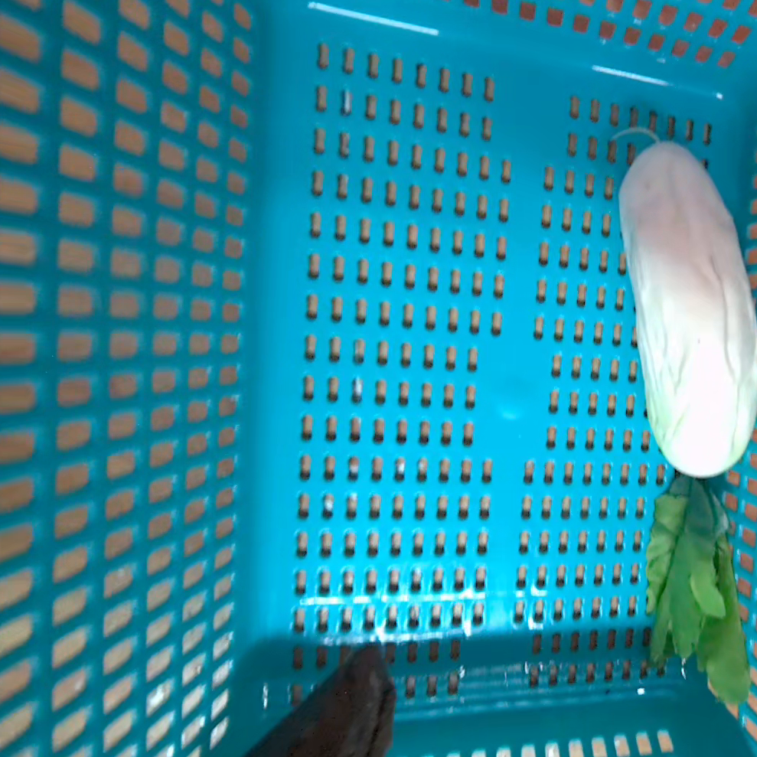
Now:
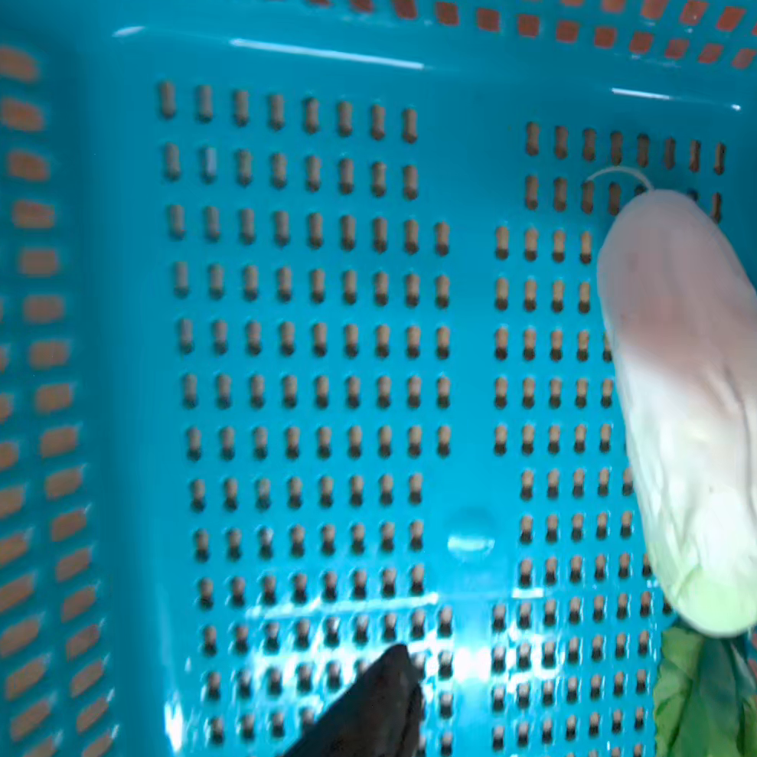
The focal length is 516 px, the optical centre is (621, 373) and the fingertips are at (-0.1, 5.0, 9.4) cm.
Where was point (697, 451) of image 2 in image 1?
[690, 314]
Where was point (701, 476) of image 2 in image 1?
[692, 332]
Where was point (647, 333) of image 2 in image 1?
[656, 232]
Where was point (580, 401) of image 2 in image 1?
[599, 304]
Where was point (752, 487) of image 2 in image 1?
[728, 342]
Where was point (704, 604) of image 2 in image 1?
[690, 446]
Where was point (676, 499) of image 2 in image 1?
[673, 353]
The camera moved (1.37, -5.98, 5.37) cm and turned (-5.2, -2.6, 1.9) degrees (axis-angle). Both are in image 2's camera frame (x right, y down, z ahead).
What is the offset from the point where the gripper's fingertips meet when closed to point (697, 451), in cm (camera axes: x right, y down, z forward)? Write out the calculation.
Match in image 1: (690, 314)
Lens distortion: small
With the camera's turn undone = (690, 314) rotated by (5.2, 2.6, -1.9) degrees = (712, 263)
Shift in y = 263 − 451 = -188 px
Pixels from centre = 263 − 373 = -110 px
Depth = (focal length × move down − pixels from centre × move ahead) ÷ shift = (516 × (-5.98) − (-110) × 5.37) ÷ (-188) = (-3085.68 − (-590.7)) ÷ (-188) = -2494.98 ÷ (-188) = 13.3 cm
Right of the camera = (x − centre x) × depth ÷ focal length = (697 − 621) × 13.3 ÷ 516 = 2.0 cm
Down from the camera = (y − centre y) × depth ÷ focal length = (451 − 373) × 13.3 ÷ 516 = 2.0 cm
From the fingertips = (right, down, depth) − fingertips = (2.0, 2.0, 13.3) − (-0.1, 5.0, 9.4) = (2.1, -3.0, 3.9) cm
Between the fingers? no
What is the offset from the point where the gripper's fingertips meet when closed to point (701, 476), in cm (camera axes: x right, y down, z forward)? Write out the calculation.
Match in image 1: (692, 332)
Lens distortion: small
With the camera's turn undone = (692, 332) rotated by (5.2, 2.6, -1.9) degrees = (715, 281)
Shift in y = 281 − 476 = -195 px
Pixels from centre = 281 − 373 = -92 px
Depth = (focal length × move down − pixels from centre × move ahead) ÷ shift = (516 × (-5.98) − (-92) × 5.37) ÷ (-195) = (-3085.68 − (-494.04)) ÷ (-195) = -2591.64 ÷ (-195) = 13.3 cm
Right of the camera ≈ 2.1 cm
Down from the camera ≈ 2.5 cm
From the fingertips = (right, down, depth) − fingertips = (2.1, 2.5, 13.3) − (-0.1, 5.0, 9.4) = (2.2, -2.5, 3.9) cm
Between the fingers? no
